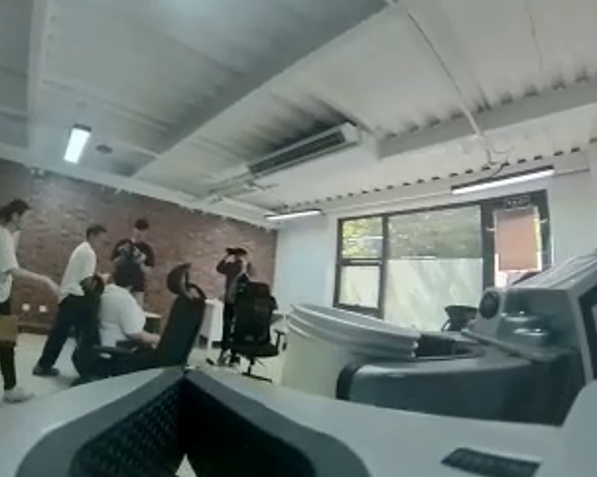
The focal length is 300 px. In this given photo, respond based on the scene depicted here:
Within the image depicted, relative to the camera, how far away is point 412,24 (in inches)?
72.90

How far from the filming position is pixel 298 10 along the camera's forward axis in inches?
67.09

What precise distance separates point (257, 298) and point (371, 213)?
9.768 feet

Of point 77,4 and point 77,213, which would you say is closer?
point 77,4

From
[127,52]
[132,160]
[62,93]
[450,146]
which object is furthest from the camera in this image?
[132,160]

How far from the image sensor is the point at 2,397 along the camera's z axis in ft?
4.503

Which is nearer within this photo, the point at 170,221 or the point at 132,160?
the point at 132,160

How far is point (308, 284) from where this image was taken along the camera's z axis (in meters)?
5.914

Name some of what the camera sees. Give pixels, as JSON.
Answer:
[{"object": "cups", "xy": [355, 341]}]

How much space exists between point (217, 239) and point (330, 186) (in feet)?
7.219

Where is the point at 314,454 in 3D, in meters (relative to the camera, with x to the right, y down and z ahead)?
(0.007, 0.050, 0.065)

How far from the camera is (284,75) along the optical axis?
6.872 ft

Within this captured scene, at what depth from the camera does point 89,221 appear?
12.023 ft

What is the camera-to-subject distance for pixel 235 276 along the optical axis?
146.88 inches

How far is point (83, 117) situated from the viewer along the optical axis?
8.792 feet

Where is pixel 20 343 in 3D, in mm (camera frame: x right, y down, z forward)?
(-3173, 1405, 2452)

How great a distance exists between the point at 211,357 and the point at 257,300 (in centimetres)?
147.9

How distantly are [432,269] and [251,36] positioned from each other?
14.394ft
